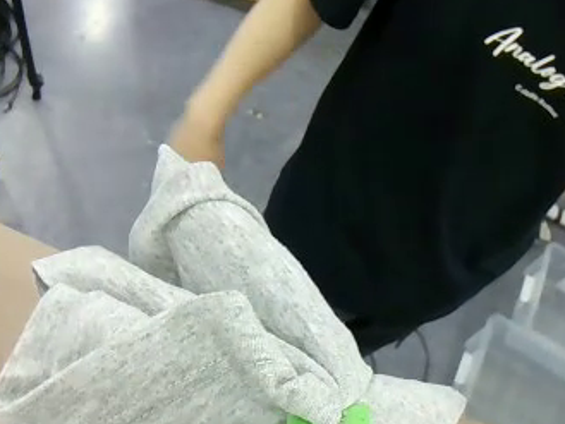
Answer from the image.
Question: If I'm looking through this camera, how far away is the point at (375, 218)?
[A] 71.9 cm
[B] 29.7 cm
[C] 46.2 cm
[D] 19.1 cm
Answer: [A] 71.9 cm

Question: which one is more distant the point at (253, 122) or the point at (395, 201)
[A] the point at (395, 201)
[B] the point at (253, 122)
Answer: [B] the point at (253, 122)

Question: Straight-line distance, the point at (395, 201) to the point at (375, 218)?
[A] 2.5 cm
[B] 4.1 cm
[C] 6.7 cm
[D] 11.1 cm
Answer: [B] 4.1 cm

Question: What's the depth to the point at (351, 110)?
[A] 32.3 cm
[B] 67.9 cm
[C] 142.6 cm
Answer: [B] 67.9 cm

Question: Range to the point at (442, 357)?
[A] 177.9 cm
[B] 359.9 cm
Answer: [A] 177.9 cm

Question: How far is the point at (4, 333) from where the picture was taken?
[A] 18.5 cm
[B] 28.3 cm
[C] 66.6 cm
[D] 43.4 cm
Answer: [C] 66.6 cm

